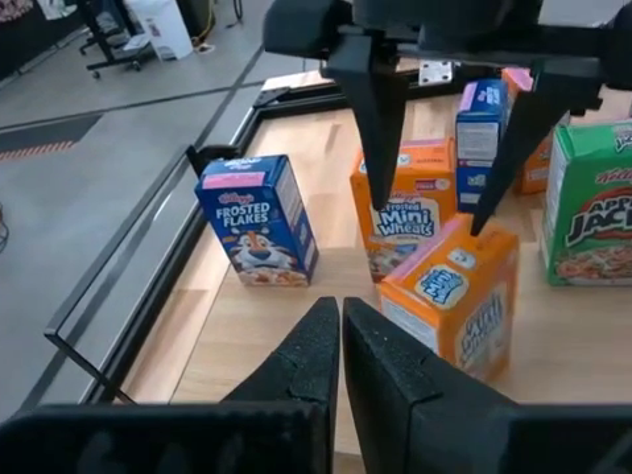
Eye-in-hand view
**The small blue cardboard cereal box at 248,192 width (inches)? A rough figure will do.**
Best guess: 3 in.

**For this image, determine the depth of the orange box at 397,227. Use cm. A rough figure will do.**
The depth is 32 cm.

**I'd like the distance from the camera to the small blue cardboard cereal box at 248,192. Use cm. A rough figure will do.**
It's 33 cm away.

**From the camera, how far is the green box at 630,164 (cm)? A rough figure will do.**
25 cm or so.

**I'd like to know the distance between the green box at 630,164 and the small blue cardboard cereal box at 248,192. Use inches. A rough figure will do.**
My estimate is 10 in.

